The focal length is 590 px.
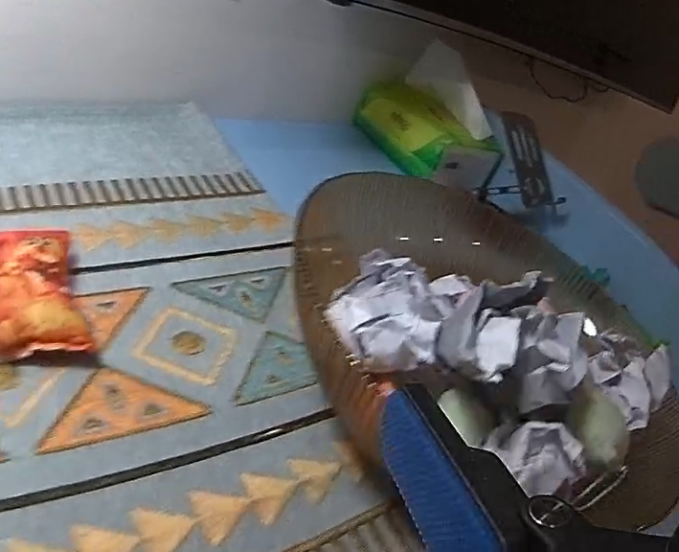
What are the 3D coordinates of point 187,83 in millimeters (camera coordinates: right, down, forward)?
(-128, -167, 478)

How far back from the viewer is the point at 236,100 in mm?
520

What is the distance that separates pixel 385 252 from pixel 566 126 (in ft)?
2.287

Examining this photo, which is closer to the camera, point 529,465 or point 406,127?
point 529,465

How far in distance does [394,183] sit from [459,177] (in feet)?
0.724

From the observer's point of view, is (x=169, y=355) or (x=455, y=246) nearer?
(x=169, y=355)

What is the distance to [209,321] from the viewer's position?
1.041 feet

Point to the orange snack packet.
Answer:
(32, 297)

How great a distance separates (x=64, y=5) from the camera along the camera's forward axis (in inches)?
14.29

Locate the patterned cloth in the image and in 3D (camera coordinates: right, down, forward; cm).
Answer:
(94, 551), at (-8.7, 10.8, 19.4)

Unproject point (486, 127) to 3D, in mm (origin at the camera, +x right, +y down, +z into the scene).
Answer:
(155, -144, 573)

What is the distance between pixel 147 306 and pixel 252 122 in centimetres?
29.0

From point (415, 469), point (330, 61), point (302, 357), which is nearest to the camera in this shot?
point (415, 469)

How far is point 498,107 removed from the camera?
2.513ft

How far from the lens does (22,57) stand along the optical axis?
0.367 m

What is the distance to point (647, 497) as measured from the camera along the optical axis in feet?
0.854

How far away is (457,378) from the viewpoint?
270mm

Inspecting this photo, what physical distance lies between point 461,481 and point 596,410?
0.687 feet

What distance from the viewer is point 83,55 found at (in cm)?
39.9
